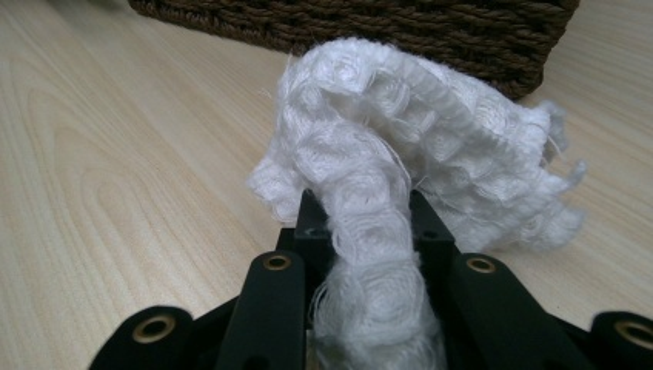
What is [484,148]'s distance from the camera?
8.9 centimetres

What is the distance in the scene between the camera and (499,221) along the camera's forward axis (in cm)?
9.5

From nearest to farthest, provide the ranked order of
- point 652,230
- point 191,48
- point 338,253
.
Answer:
point 338,253 < point 652,230 < point 191,48

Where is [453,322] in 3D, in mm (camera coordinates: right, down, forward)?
(24, 26, 63)

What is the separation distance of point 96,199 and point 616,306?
0.209 metres

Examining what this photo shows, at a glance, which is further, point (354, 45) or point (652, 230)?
point (652, 230)

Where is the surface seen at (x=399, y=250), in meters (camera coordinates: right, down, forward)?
(0.015, 0.014, 0.070)

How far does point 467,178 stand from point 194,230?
0.106 metres

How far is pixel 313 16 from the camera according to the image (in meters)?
0.173

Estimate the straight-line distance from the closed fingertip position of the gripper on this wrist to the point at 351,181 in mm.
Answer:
34

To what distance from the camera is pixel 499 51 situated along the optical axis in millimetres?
141

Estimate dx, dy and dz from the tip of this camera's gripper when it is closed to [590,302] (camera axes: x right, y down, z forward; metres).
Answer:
(0.083, 0.034, 0.002)

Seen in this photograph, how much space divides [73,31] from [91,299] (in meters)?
0.195

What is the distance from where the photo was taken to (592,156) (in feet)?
0.483

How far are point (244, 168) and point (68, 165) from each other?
3.44 inches

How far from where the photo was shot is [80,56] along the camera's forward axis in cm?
20.8

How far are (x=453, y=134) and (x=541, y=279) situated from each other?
0.237ft

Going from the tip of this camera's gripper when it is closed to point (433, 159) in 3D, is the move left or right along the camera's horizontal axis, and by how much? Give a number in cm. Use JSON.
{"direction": "right", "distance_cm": 2.1}

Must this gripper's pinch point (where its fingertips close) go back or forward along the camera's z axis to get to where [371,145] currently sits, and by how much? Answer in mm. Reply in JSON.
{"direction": "back", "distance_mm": 28}

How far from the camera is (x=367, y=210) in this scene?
0.249 ft

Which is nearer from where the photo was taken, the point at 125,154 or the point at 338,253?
the point at 338,253

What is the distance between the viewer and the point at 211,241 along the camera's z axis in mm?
135

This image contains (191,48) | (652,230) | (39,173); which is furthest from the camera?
(191,48)

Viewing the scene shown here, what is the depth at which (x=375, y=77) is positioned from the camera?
0.081 m

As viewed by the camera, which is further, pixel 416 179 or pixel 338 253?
pixel 416 179

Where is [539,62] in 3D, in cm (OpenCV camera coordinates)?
(9.0, -5.1, 13.9)
